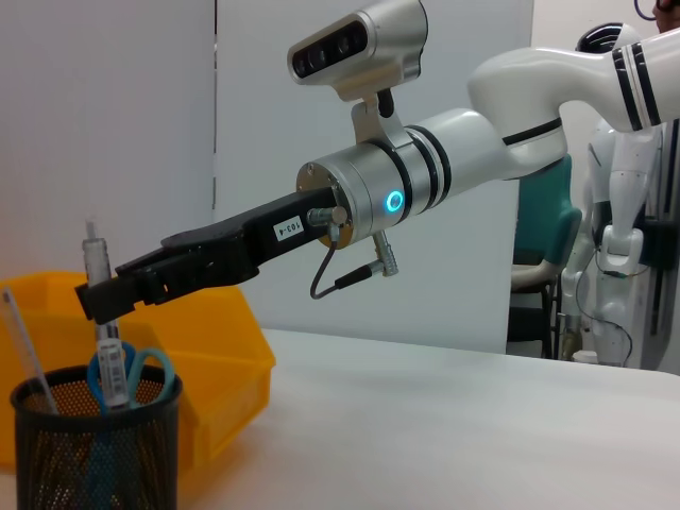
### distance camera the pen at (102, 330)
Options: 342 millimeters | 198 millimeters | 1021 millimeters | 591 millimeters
342 millimeters

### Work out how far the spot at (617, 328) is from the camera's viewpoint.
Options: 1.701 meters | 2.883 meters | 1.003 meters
1.701 meters

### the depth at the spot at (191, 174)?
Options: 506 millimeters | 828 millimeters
828 millimeters

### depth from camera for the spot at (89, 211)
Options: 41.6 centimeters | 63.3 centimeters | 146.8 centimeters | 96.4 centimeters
63.3 centimeters

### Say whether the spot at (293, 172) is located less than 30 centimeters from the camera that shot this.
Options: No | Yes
No

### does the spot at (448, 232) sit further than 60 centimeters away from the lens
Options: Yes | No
Yes

